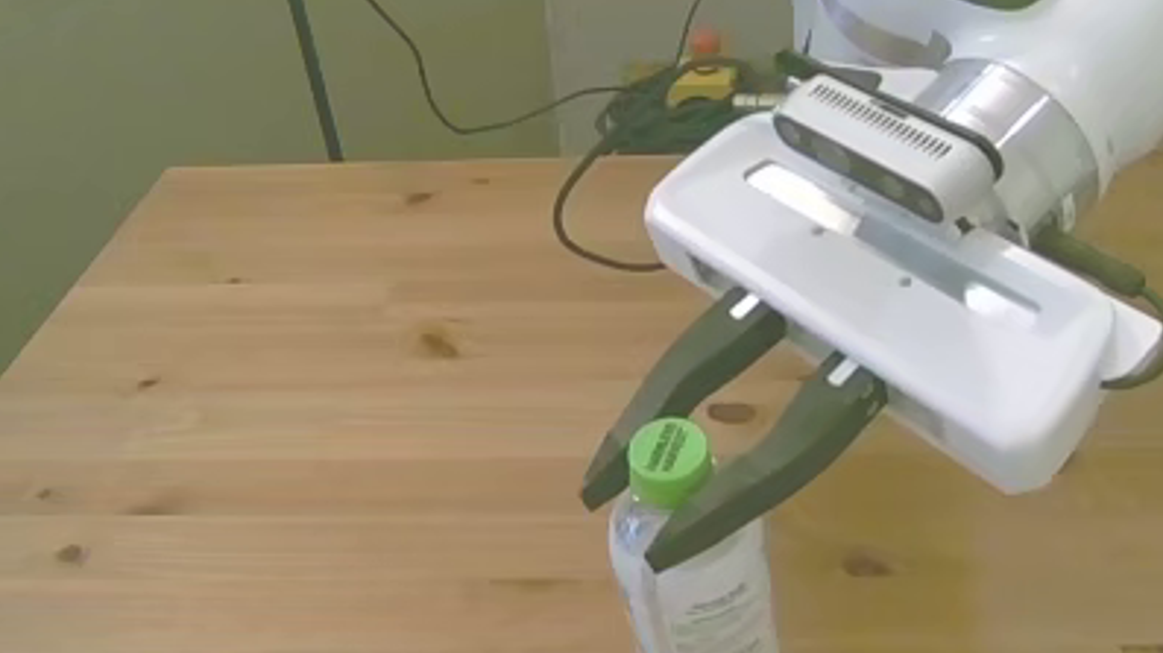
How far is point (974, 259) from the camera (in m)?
0.42
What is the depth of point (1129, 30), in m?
0.45
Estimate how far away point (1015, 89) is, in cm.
44.1
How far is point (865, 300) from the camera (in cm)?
42.6
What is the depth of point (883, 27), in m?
0.50
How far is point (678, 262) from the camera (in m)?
0.50
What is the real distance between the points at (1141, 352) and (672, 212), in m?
0.19
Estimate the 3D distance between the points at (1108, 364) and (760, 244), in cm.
13.8
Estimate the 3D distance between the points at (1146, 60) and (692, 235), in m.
0.19
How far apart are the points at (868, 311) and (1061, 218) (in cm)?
8.9
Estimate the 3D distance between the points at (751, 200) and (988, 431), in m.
0.14
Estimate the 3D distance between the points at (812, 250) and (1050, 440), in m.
0.12
